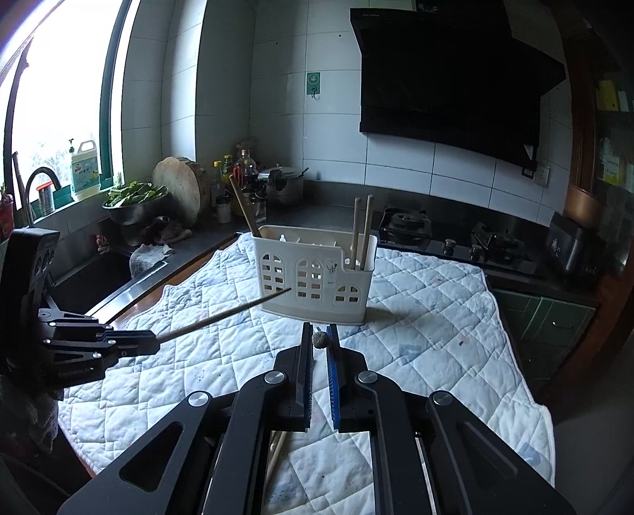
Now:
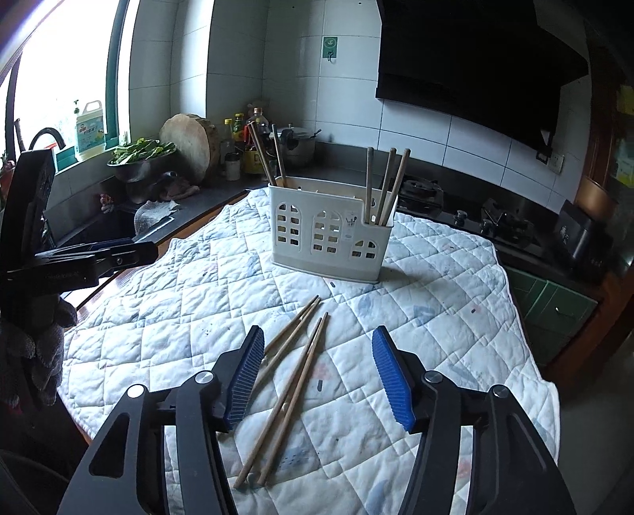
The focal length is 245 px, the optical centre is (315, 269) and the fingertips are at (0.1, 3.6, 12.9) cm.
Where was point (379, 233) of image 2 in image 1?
[360, 278]
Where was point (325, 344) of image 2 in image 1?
[310, 388]
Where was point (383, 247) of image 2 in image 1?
[365, 290]
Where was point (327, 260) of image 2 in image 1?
[312, 306]
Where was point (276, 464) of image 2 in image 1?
[266, 499]
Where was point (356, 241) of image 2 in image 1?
[338, 287]
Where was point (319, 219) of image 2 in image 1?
[302, 268]
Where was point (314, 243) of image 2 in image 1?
[299, 290]
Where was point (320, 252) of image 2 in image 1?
[305, 299]
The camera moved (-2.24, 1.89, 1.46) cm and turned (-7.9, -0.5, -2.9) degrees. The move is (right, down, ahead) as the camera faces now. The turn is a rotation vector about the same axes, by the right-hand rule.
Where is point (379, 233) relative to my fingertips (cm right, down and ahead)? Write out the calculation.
Match in image 1: (360, 278)
Lens distortion: too large to triangulate
Estimated depth ≈ 34.8 cm
Right of the camera ≈ 9.3 cm
Down from the camera ≈ -5.3 cm
Offset = (right, down, depth) − fingertips = (9.3, -5.3, 34.8) − (0.1, 3.6, 12.9) = (9.2, -8.9, 21.9) cm
Is that point where the fingertips would close? no
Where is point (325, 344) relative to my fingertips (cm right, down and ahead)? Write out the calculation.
Match in image 1: (310, 388)
Lens distortion: small
Corrected for the turn = (310, 388) rotated by (7.9, 0.5, 2.9) degrees = (307, 348)
Disparity in x = 307 − 325 = -18 px
Pixels from centre = 307 − 315 = -8 px
Depth = (focal length × move right − pixels from centre × move ahead) ÷ disparity = (245 × (-2.24) − (-8) × 1.46) ÷ (-18) = (-548.8 − (-11.68)) ÷ (-18) = -537.12 ÷ (-18) = 29.8 cm
Right of the camera ≈ 1.2 cm
Down from the camera ≈ 9.4 cm
Offset = (right, down, depth) − fingertips = (1.2, 9.4, 29.8) − (0.1, 3.6, 12.9) = (1.1, 5.8, 16.9) cm
Is that point where the fingertips would close? no
